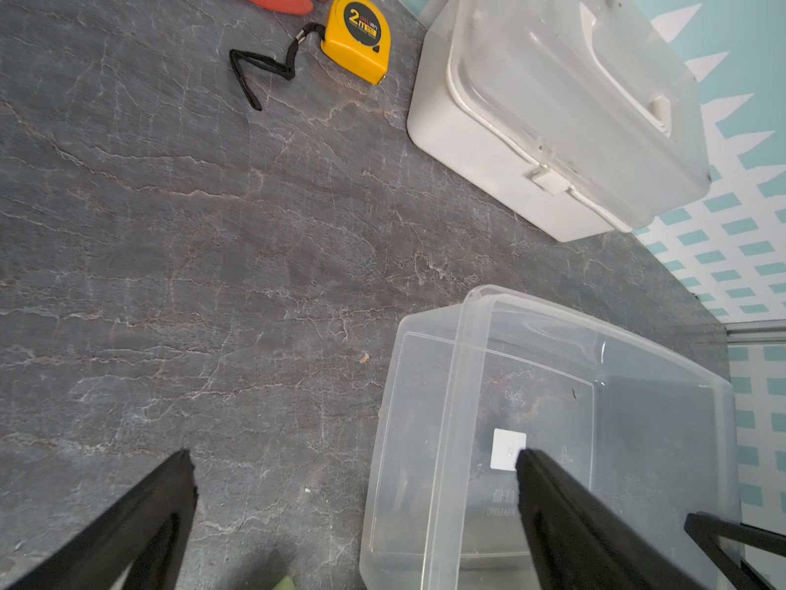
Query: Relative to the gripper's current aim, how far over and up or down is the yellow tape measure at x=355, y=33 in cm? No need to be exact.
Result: 0 centimetres to the right and 14 centimetres up to line up with the yellow tape measure at x=355, y=33.
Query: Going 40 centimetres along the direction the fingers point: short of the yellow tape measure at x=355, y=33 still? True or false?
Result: false
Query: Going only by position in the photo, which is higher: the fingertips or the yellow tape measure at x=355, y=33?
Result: The yellow tape measure at x=355, y=33 is higher in the photo.
